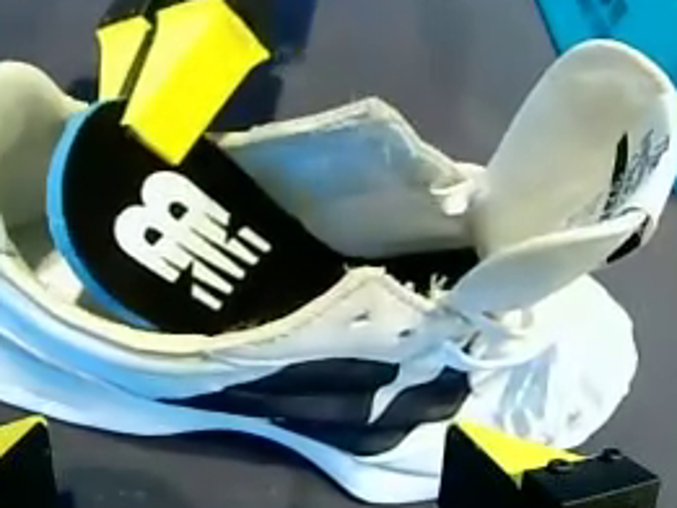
1. Say the depth of the surface at <582, 86>.
Options: 13 centimetres | 6 centimetres | 26 centimetres
13 centimetres
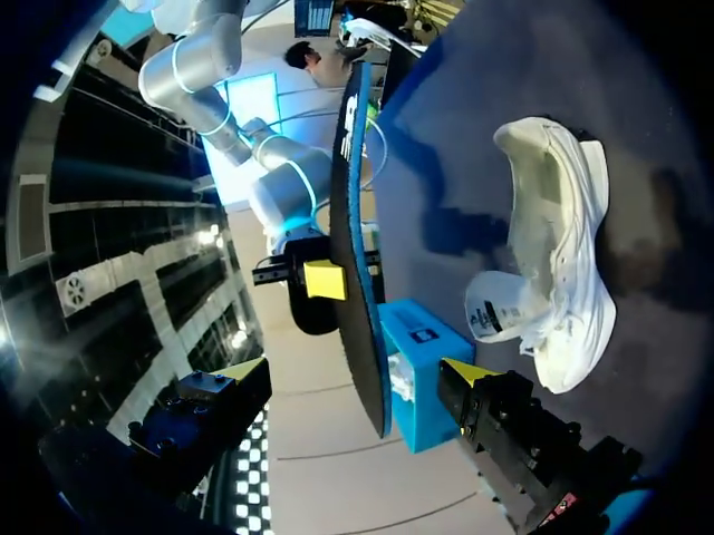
2. Say the depth of the surface at <201, 152>.
Options: 186 centimetres | 316 centimetres | 537 centimetres
537 centimetres
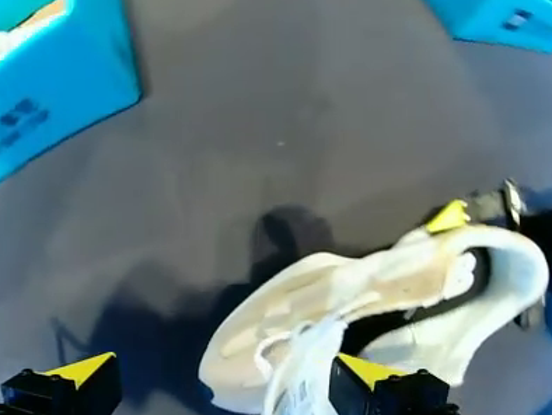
3. Say the depth of the shoe seen at <411, 303>.
Options: 15 centimetres | 9 centimetres | 26 centimetres | 5 centimetres
15 centimetres
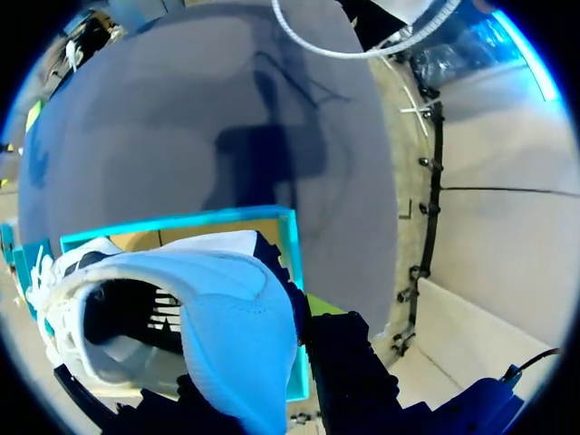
4. Say the depth of the surface at <411, 342>.
Options: 129 centimetres | 235 centimetres
129 centimetres
